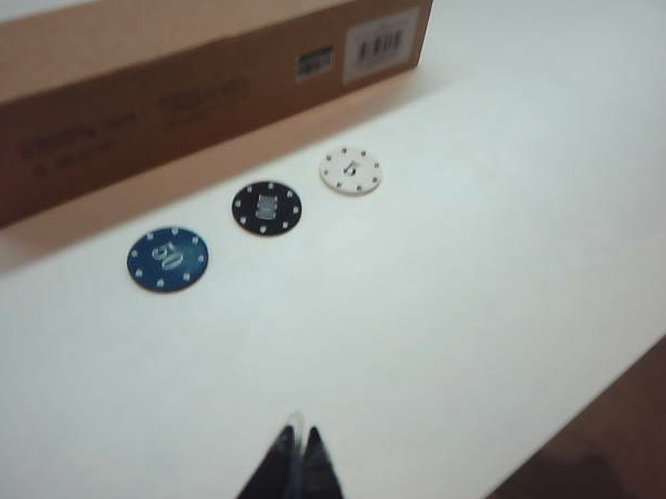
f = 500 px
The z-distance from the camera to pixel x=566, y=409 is 23.0 centimetres.
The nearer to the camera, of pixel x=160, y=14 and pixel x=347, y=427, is pixel x=347, y=427.
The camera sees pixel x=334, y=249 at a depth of 27.2 centimetres.
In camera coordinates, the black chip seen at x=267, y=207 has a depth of 28.3 centimetres.
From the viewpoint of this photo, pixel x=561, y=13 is 44.2 centimetres away.
